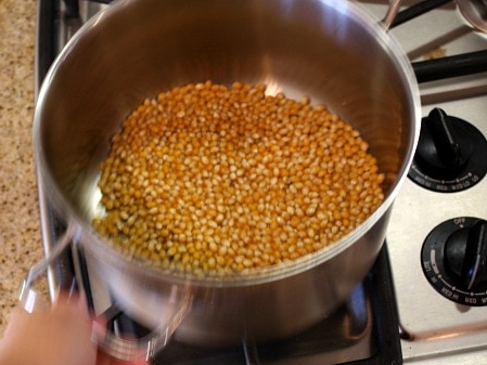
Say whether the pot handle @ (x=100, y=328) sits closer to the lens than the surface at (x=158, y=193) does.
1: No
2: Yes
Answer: 2: Yes
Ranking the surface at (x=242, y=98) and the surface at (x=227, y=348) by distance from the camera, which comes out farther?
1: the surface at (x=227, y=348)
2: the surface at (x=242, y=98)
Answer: 2: the surface at (x=242, y=98)
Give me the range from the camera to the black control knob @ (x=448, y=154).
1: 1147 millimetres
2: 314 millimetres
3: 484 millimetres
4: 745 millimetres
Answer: 4: 745 millimetres
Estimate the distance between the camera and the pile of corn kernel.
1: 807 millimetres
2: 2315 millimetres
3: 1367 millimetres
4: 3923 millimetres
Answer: 1: 807 millimetres
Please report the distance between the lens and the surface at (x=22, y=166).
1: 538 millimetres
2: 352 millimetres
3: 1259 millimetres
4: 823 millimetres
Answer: 4: 823 millimetres
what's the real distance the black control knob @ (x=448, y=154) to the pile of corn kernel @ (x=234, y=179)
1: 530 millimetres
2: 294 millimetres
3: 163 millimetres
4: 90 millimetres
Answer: 3: 163 millimetres
